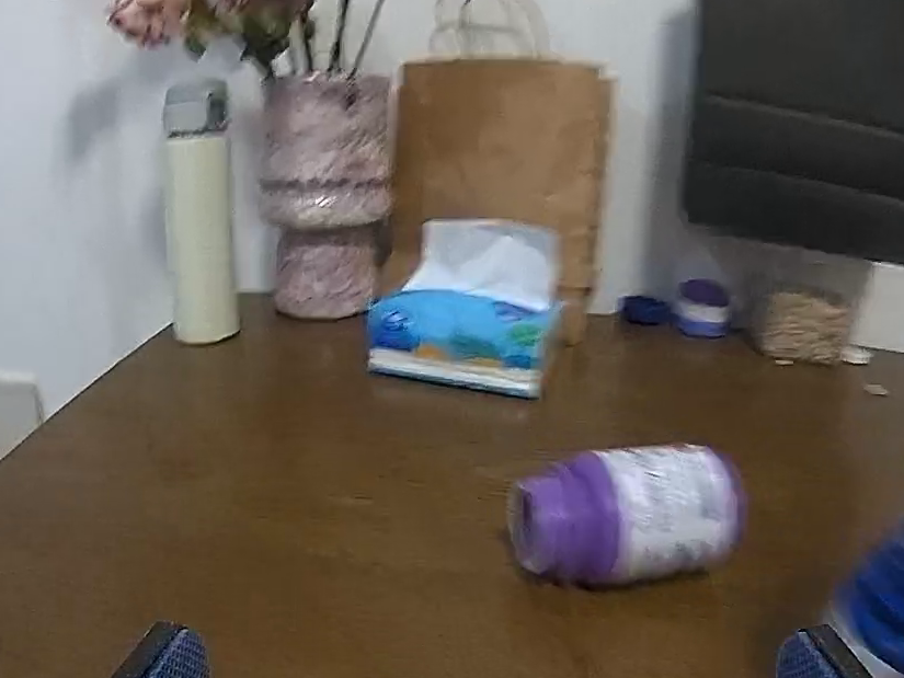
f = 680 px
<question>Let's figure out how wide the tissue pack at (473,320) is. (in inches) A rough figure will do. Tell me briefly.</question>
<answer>The width of the tissue pack at (473,320) is 5 inches.</answer>
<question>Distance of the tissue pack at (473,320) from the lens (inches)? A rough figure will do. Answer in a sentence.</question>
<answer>The photo places the tissue pack at (473,320) at a depth of 19 inches.</answer>
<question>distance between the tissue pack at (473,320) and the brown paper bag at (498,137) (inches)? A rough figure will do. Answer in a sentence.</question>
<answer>The straight-line distance between the tissue pack at (473,320) and the brown paper bag at (498,137) is 8 inches.</answer>
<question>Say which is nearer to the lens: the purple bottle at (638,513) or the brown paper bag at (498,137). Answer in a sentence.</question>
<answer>Of the purple bottle at (638,513) and the brown paper bag at (498,137), the lower depth value goes to the purple bottle.</answer>
